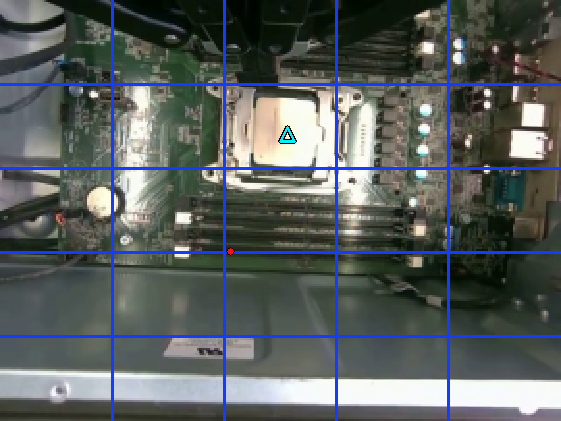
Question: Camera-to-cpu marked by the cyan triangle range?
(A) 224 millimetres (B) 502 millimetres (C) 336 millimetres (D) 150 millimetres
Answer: (A)

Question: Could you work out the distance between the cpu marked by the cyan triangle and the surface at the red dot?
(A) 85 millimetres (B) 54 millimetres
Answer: (A)

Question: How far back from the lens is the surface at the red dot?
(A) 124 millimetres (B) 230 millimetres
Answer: (B)

